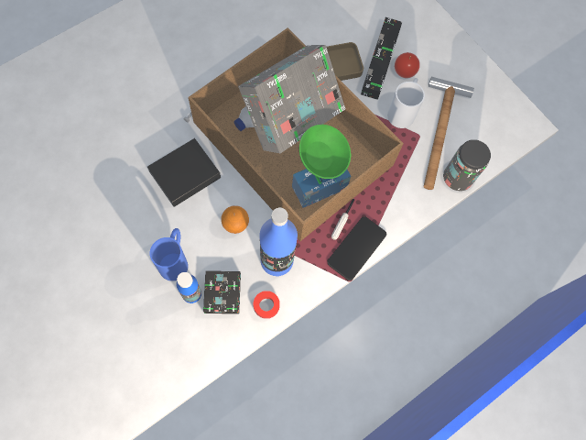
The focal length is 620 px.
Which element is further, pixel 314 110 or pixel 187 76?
pixel 187 76

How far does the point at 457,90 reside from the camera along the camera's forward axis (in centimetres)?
157.3

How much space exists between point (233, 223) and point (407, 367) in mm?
975

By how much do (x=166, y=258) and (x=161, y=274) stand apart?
53 mm

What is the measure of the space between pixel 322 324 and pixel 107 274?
2.967 feet

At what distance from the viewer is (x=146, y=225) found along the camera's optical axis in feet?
4.738

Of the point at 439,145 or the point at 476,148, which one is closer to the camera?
the point at 476,148

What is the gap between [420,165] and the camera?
4.999ft

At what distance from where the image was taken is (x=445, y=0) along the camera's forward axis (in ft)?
8.444

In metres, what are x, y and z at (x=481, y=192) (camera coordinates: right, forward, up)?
(0.691, 2.293, 0.099)

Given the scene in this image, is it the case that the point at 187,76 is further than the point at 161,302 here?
Yes

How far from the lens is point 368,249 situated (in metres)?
1.437

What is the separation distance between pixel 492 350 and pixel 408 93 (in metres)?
0.761

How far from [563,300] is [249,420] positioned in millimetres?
1015

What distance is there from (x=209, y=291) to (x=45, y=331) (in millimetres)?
364

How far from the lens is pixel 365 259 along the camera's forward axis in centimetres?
142.9

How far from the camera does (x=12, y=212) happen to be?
1.441m

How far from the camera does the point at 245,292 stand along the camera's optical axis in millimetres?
1401

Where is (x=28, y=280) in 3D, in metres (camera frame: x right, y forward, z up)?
(-0.588, 1.390, -0.133)

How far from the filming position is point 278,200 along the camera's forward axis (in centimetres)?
136.6

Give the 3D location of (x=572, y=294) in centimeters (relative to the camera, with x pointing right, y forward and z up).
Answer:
(73.1, 163.2, -19.5)
